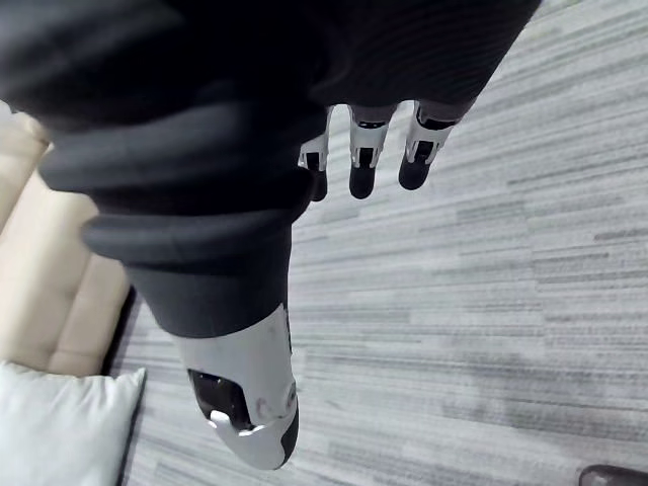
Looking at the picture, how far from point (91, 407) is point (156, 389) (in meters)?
0.20

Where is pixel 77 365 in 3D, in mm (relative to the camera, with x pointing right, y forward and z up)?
(-857, 1091, -398)

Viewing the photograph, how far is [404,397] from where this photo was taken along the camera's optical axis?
0.58 meters

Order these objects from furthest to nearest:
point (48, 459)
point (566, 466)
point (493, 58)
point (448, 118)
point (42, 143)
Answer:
point (42, 143)
point (48, 459)
point (566, 466)
point (448, 118)
point (493, 58)

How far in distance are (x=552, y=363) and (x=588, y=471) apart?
0.14 meters

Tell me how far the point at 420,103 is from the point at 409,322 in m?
0.56

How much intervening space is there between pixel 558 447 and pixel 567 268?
0.880 feet

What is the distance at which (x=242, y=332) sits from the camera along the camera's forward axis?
0.228 ft

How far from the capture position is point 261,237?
0.06 meters

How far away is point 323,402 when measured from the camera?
66.4 centimetres

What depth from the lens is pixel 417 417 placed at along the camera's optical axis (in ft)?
1.82

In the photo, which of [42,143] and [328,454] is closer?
[328,454]

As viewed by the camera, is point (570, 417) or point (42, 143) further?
point (42, 143)

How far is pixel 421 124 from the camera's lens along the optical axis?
5.02 inches

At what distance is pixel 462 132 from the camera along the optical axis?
26.77 inches

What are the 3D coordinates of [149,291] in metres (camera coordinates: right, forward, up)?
(-0.036, 0.066, -0.008)

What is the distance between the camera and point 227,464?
29.54 inches

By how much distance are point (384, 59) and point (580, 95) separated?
2.434 ft

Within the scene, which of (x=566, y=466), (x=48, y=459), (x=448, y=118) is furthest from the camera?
(x=48, y=459)

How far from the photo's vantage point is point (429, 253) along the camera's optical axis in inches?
24.98

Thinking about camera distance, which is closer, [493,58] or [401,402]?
[493,58]

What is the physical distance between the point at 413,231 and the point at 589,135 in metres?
0.34

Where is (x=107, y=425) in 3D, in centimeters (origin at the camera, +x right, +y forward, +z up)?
(-65.4, 95.3, -54.0)
